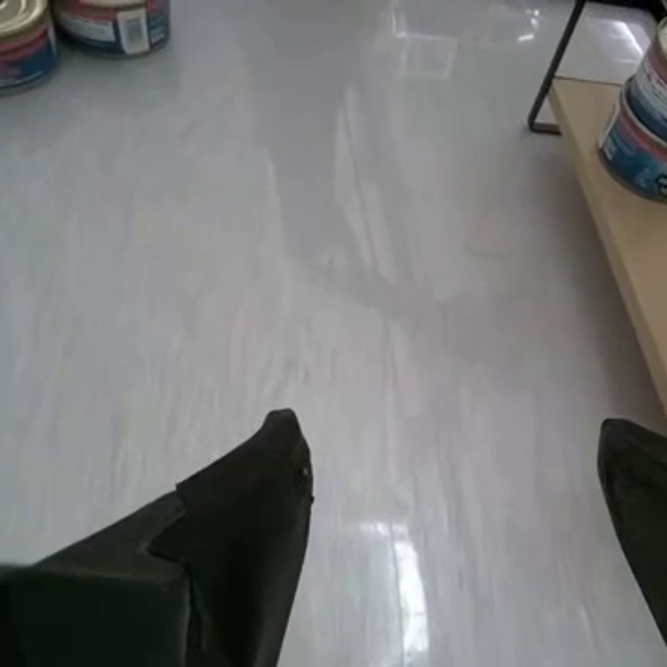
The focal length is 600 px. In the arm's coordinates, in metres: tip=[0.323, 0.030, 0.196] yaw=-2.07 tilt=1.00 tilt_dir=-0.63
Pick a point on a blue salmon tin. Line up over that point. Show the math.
Blue salmon tin: pixel (664, 173)
Spot straight below the gripper: (348, 637)
Gap right in the picture: about 0.177 m
Gap up in the picture: about 0.260 m
Picture right, in the arm's axes = (cos(yaw), sin(yaw)) = (cos(-2.07), sin(-2.07)) = (-0.479, -0.878)
Picture up, in the arm's axes = (-sin(yaw), cos(yaw)) = (0.878, -0.479)
Move = gap right * picture right + gap up * picture up = 0.177 * (-0.479, -0.878) + 0.260 * (0.878, -0.479) = (0.143, -0.280) m
Goal = tip + move = (0.323, 0.030) + (0.143, -0.280) = (0.466, -0.250) m
Length of the move = sqrt(0.143^2 + (-0.280)^2) = 0.314 m
Lined up before moving (within 0.02 m)? 0.314 >= 0.02, so no
